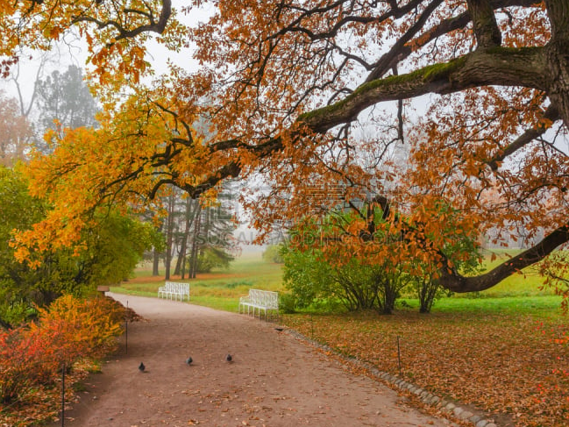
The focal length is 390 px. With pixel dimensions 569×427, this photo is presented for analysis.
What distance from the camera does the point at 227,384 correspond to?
6.67 m

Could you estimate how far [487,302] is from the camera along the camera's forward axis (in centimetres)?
1740

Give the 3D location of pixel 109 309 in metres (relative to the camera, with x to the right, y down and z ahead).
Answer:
(-4.53, 2.48, 10.23)

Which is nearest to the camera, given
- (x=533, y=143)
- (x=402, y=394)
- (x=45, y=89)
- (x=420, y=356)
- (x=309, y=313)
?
(x=402, y=394)

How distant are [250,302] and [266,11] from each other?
11.1 metres

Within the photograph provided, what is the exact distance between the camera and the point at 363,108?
232 inches

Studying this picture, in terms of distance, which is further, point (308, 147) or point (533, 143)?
point (533, 143)

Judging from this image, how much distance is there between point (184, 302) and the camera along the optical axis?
20.7 metres

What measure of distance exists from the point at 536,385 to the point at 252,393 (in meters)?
4.37

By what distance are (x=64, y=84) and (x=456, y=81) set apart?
42.3 m

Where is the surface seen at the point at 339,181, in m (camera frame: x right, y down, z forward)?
(1.15, -0.67, 8.00)

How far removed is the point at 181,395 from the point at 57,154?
5.24 meters

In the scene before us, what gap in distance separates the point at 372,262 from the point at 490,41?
11.0ft

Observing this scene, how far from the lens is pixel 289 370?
296 inches

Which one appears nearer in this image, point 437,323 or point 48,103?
point 437,323

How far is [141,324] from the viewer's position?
41.7 feet

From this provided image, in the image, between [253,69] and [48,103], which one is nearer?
[253,69]

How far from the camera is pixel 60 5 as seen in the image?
5.64 m

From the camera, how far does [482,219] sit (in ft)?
18.4

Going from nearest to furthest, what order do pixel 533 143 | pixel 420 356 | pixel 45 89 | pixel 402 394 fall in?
pixel 402 394 < pixel 420 356 < pixel 533 143 < pixel 45 89

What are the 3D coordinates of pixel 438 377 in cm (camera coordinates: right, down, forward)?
(266, 283, 660)

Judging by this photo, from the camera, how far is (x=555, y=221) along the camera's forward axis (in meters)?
6.38

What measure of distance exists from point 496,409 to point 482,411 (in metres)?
0.19
